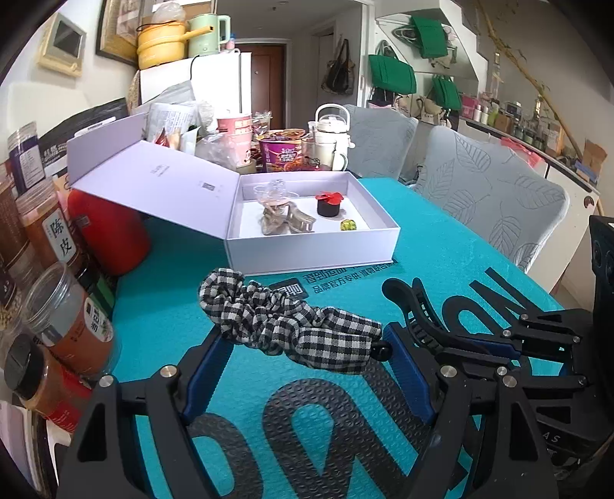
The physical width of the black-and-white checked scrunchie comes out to 1.1 inches.
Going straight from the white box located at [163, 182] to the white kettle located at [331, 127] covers 18.0 inches.
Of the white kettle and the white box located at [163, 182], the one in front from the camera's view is the white box.
